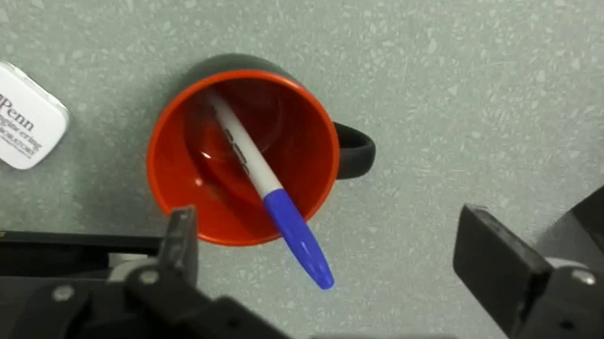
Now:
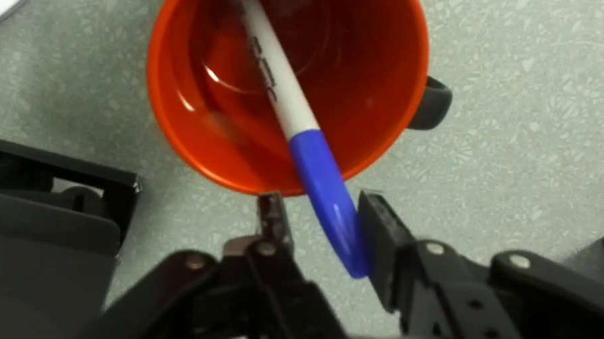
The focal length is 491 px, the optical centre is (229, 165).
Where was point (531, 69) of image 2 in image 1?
[457, 93]
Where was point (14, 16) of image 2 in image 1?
[58, 147]
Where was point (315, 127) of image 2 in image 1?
[279, 187]
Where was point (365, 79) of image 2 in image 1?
[308, 145]
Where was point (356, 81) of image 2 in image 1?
[305, 147]
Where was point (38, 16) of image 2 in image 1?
[74, 143]
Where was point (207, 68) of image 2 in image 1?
[204, 153]
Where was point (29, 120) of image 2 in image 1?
[83, 215]
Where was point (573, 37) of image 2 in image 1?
[484, 61]
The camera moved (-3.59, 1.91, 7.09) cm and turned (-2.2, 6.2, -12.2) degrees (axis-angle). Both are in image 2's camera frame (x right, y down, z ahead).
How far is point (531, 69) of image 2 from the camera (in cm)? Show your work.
In image 1: (457, 93)
Lens distortion: small
Corrected for the turn = (457, 93) rotated by (2.2, -6.2, 12.2) degrees = (408, 120)
Parallax in x = 408 - 531 = -123 px
Pixels from centre = 408 - 229 = 179 px
Depth = (focal length * move right - pixels from centre * move ahead) / parallax = (491 * (-3.59) - 179 * 7.09) / (-123) = (-1762.69 - 1269.11) / (-123) = -3031.8 / (-123) = 24.6 cm
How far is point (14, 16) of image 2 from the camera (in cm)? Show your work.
In image 1: (58, 147)
Lens distortion: small
Corrected for the turn = (58, 147) rotated by (2.2, -6.2, 12.2) degrees = (6, 84)
Parallax in y = 84 - 16 = 68 px
Pixels from centre = 84 - 165 = -81 px
Depth = (focal length * move down - pixels from centre * move ahead) / parallax = (491 * 1.91 - (-81) * 7.09) / 68 = (937.81 - (-574.29)) / 68 = 1512.1 / 68 = 22.2 cm
